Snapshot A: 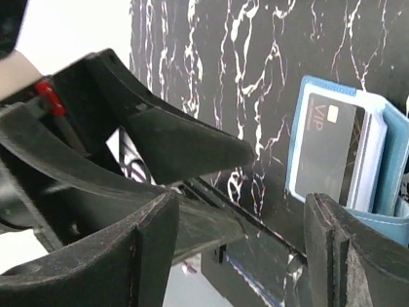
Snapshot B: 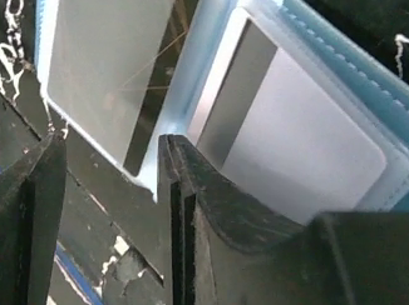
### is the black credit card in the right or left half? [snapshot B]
left

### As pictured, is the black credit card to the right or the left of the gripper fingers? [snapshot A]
right

